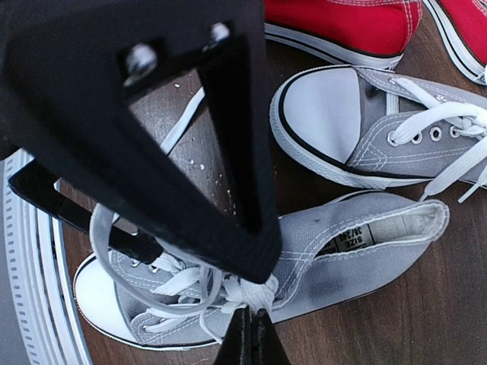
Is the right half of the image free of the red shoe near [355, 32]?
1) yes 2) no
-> 2) no
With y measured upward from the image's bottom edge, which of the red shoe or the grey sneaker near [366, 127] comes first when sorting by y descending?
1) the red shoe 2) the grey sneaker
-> 1) the red shoe
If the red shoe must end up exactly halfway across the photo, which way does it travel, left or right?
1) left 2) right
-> 1) left
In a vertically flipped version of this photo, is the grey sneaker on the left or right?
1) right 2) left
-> 1) right
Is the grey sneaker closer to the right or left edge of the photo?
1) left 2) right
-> 2) right
